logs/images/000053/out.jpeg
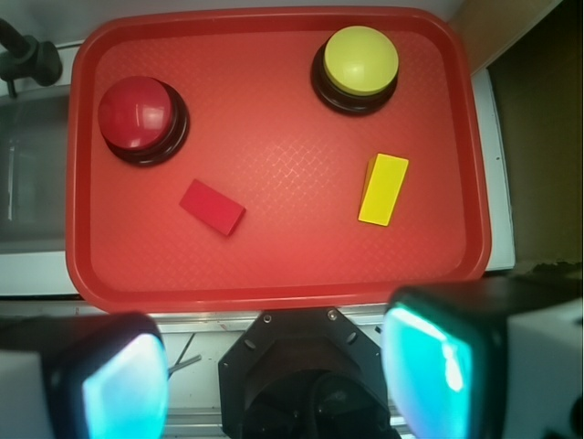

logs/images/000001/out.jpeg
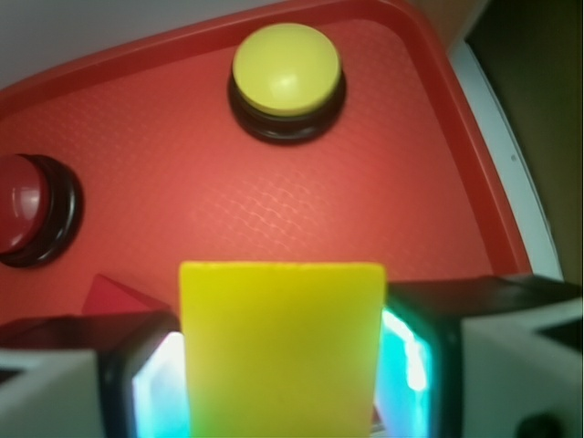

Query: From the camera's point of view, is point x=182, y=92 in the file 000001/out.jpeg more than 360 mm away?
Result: No.
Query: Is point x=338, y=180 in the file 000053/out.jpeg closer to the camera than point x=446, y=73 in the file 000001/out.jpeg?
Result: No.
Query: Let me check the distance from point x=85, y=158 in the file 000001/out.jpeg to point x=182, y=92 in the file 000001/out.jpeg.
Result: 102 mm.
